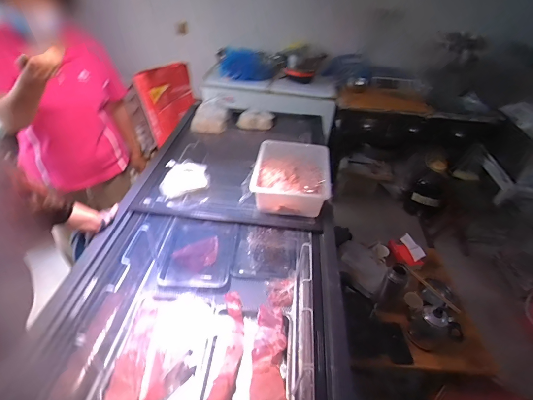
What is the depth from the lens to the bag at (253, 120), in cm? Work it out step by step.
Edge pixels: (237, 119), (273, 122)
Actual span across the line of sight ≈ 21.2 cm
Span in pixels = sqrt((273 - 237)^2 + (122 - 119)^2) = 36 px
Focal length ≈ 310 px
Distance from the camera = focal length * actual span / span in pixels = 310 * 21.2 / 36 = 182.6 cm
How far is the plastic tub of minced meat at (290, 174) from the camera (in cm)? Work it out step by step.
Edge pixels: (249, 181), (331, 182)
Actual span across the line of sight ≈ 35.0 cm
Span in pixels = sqrt((331 - 249)^2 + (182 - 181)^2) = 82 px
Distance from the camera = focal length * actual span / span in pixels = 310 * 35.0 / 82 = 132.3 cm
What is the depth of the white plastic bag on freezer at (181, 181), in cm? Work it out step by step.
Edge pixels: (160, 183), (209, 183)
Actual span across the line of sight ≈ 20.7 cm
Span in pixels = 209 - 160 = 49 px
Distance from the camera = focal length * actual span / span in pixels = 310 * 20.7 / 49 = 131.0 cm
